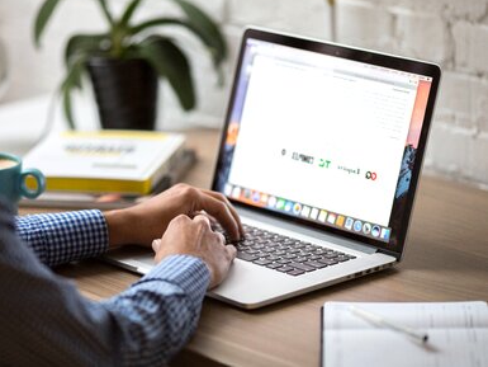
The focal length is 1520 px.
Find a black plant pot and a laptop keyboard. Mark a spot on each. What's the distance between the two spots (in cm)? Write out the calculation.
Black plant pot: at (124, 93), depth ~ 245.8 cm
Laptop keyboard: at (285, 253), depth ~ 196.7 cm
Offset across the image ~ 33.0 cm
Depth offset = 245.8 - 196.7 = 49.1 cm
Total distance = sqrt(offset across the image**2 + depth offset**2) = sqrt(33.0**2 + 49.1**2) = 59.2 cm
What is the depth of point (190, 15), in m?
2.51
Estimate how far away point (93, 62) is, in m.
2.45
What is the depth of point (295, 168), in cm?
206.0
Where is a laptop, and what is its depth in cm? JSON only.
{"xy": [317, 165], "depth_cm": 203.9}
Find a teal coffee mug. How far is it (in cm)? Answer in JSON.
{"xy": [3, 174], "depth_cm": 202.9}
